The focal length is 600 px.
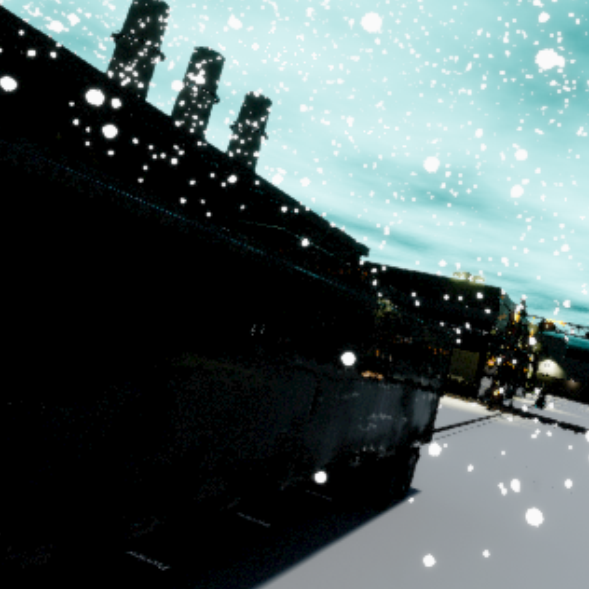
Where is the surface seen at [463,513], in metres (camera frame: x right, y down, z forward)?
(3.97, 4.99, 13.51)

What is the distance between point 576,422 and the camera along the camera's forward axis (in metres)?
60.3

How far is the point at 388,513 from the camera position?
12.3 m

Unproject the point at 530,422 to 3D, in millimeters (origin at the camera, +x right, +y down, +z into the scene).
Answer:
(18371, 9790, 44011)

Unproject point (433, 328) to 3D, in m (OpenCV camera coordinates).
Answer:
(3.20, 0.76, 13.06)

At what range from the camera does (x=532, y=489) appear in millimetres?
18094

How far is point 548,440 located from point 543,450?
5.94 meters

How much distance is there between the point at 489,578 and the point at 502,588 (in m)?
0.33

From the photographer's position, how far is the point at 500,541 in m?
11.9

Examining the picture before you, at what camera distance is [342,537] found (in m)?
10.4

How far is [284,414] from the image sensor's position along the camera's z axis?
25.1 ft

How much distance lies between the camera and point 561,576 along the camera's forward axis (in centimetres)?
1047

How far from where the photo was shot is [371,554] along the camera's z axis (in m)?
9.83

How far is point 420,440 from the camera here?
1396 centimetres

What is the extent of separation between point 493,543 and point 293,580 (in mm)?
5321
